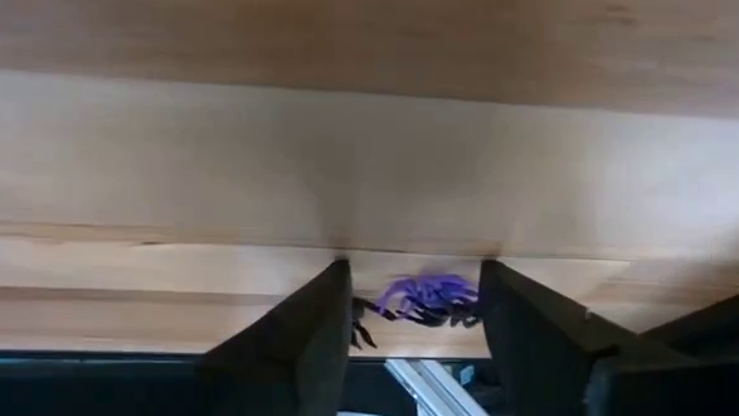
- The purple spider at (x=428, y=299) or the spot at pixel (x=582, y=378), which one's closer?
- the spot at pixel (x=582, y=378)
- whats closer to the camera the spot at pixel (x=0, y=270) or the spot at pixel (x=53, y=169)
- the spot at pixel (x=53, y=169)
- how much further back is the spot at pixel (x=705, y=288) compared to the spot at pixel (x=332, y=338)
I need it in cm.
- around 3.9 cm
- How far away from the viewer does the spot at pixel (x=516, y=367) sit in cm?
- around 8.2 cm
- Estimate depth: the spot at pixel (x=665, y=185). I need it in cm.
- around 7.2 cm
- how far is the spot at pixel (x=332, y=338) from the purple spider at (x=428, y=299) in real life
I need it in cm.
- around 4.8 cm
